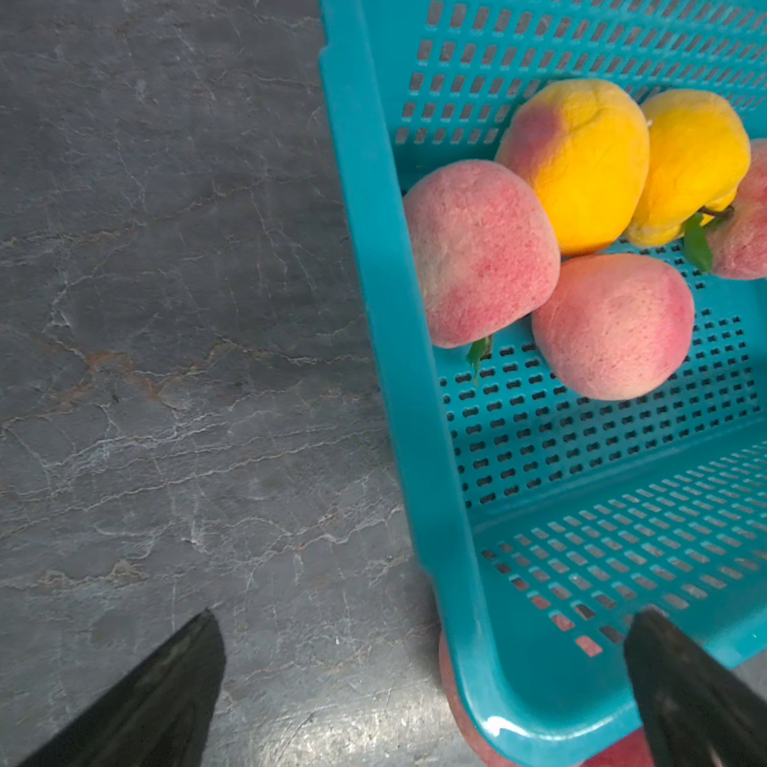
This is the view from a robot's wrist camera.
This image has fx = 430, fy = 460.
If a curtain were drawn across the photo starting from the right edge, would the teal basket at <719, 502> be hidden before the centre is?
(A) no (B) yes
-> (B) yes
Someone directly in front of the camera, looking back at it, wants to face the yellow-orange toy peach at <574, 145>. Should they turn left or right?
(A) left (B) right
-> (A) left
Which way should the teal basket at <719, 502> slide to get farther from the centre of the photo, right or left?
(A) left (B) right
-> (B) right
